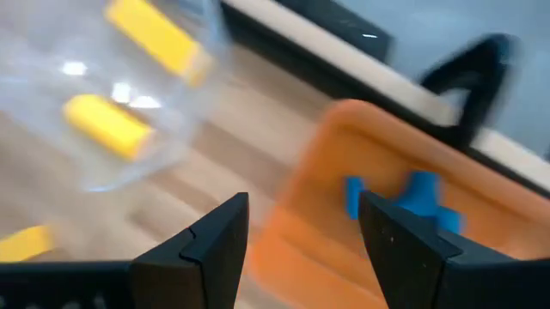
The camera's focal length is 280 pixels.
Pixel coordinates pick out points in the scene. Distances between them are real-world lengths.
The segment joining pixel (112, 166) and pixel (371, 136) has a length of 22.7 cm.
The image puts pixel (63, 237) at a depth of 25.3 cm.
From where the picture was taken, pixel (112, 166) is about 24.9 cm away.
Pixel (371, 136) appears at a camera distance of 22.1 cm.
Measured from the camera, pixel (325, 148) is 23.1 cm away.
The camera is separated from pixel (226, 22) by 23.4 cm.
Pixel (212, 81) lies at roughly 24.0 cm from the camera.
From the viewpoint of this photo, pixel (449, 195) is 22.1 cm away.
